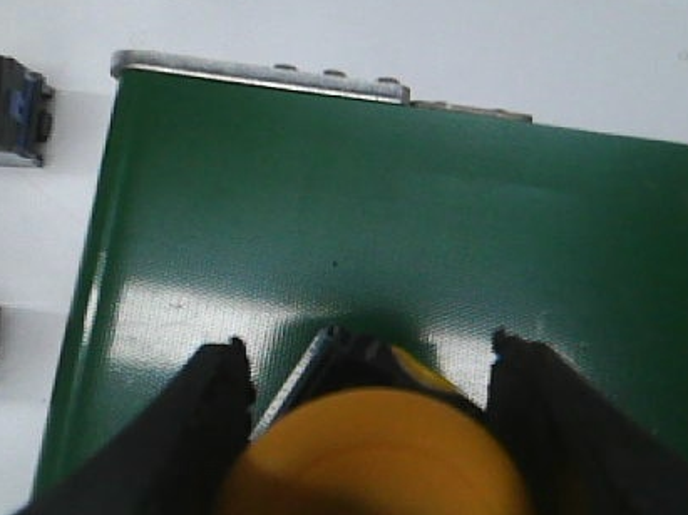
1. What distance is the point at (x=486, y=343) from the camera at?
A. 314 mm
B. 207 mm
C. 136 mm
D. 479 mm
B.
2. Estimate the camera's range to the green belt at (x=585, y=283).
A. 49 mm
B. 100 mm
C. 429 mm
D. 208 mm
D.
3. how much farther is the point at (x=658, y=134) compared to the point at (x=161, y=326)
A. 50 mm
B. 72 mm
C. 148 mm
D. 103 mm
B.
4. Depth reading at the point at (x=134, y=241)?
A. 458 mm
B. 212 mm
B.
5. distance camera the point at (x=437, y=418)
A. 102 mm
B. 47 mm
C. 222 mm
D. 22 mm
A.
